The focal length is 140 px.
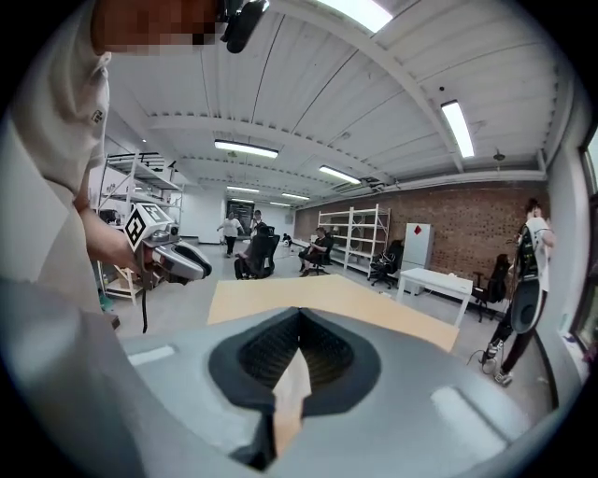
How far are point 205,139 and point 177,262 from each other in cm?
372.5

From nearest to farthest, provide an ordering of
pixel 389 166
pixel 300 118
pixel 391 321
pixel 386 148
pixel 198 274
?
pixel 198 274
pixel 391 321
pixel 300 118
pixel 386 148
pixel 389 166

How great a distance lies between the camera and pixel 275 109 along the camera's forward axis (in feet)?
5.673

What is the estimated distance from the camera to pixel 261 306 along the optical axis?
2.168 feet

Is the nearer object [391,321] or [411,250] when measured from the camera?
[391,321]

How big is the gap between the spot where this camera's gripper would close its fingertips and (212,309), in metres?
0.674

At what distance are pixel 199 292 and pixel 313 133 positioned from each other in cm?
355.4

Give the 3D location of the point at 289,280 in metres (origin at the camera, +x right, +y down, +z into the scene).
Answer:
(-0.086, 0.328, 1.058)

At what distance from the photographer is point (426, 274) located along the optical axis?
1.365 metres

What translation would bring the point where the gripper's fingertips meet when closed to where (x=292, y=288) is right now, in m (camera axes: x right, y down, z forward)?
(-0.043, 0.288, 0.822)

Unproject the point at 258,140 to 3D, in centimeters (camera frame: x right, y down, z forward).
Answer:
(-91.1, -212.8, 263.6)

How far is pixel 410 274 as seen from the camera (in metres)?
1.399

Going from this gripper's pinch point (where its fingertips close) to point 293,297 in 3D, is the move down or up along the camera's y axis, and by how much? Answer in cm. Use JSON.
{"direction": "down", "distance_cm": 30.1}

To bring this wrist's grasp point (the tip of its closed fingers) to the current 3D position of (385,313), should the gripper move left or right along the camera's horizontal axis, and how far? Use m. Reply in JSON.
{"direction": "right", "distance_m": 0.456}

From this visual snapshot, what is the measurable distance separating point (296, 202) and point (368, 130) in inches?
163.54

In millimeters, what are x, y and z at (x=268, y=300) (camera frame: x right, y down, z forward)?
(-176, 345, 736)

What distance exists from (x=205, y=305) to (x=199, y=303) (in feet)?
0.349

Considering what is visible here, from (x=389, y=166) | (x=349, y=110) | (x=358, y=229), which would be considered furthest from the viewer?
(x=358, y=229)

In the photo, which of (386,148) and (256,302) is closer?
(256,302)

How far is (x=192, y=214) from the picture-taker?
17.257 feet

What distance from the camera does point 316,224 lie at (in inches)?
239.71

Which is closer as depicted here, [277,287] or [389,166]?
[277,287]

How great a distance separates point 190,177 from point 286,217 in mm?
4114

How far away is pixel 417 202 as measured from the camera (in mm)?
3055

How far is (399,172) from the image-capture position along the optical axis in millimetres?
3199

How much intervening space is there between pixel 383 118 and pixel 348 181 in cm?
288.1

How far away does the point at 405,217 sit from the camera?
3395mm
